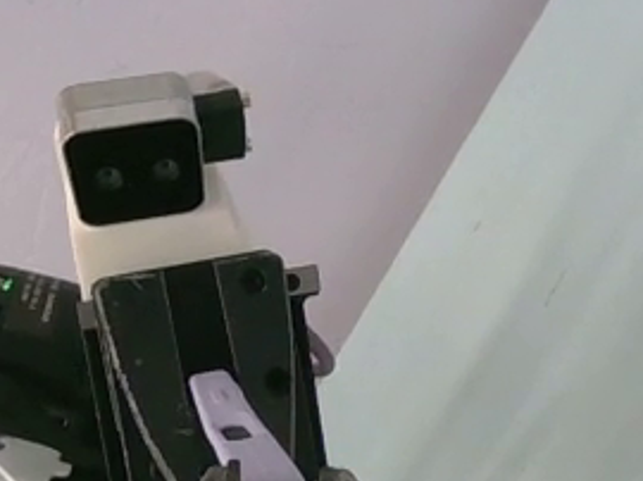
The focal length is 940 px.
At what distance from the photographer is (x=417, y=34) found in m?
0.85

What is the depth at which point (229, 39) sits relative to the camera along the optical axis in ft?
2.68

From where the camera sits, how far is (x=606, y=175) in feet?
2.04

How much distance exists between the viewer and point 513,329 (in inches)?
24.52

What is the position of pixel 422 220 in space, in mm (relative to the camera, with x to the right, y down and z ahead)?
(89, -16, 844)

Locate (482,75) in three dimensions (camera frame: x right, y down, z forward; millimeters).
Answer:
(145, -147, 877)

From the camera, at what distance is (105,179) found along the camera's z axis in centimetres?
29.4

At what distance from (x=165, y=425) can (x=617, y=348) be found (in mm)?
329

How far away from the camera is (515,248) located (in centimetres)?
67.3

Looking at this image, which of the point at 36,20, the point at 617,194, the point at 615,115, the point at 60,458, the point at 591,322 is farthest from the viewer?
the point at 36,20

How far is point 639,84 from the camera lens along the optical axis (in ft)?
2.10

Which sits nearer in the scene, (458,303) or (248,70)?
(458,303)

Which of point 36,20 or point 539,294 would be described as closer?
point 539,294

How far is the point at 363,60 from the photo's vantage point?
2.781 ft

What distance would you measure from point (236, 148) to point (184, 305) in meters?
0.06

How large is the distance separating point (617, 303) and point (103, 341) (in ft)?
1.13

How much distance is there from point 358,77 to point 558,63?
17.7 centimetres

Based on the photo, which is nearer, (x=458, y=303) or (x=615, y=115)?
(x=615, y=115)

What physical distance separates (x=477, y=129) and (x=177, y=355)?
595mm

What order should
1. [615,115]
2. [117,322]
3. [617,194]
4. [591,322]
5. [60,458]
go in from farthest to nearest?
[615,115] > [617,194] > [591,322] > [60,458] > [117,322]

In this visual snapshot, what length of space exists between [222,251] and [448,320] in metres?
0.43

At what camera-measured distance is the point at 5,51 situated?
2.539ft

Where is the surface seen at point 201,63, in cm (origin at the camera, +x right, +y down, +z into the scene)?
(-10.2, -14.8, 81.4)
